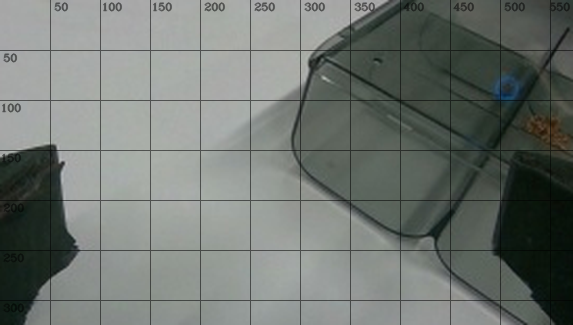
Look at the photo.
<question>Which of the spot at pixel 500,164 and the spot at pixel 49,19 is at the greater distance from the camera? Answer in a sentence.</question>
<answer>Of the spot at pixel 500,164 and the spot at pixel 49,19, the more distant from the viewpoint is the spot at pixel 49,19.</answer>
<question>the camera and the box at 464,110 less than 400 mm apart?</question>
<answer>yes</answer>
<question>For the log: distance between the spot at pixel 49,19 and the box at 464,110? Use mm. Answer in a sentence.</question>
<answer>A string stretched from the spot at pixel 49,19 to the box at 464,110 would measure 212 mm.</answer>
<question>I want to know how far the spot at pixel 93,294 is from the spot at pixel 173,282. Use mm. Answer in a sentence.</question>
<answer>The real-world distance between the spot at pixel 93,294 and the spot at pixel 173,282 is approximately 24 mm.</answer>
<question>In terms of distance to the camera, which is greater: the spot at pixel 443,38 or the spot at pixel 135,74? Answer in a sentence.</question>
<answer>Ranking the spot at pixel 443,38 and the spot at pixel 135,74 by depth, the farther comes out as the spot at pixel 443,38.</answer>
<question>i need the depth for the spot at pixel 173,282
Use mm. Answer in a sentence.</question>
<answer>From where the picture was taken, the spot at pixel 173,282 is about 139 mm away.</answer>
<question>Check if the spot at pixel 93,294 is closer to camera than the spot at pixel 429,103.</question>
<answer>yes</answer>
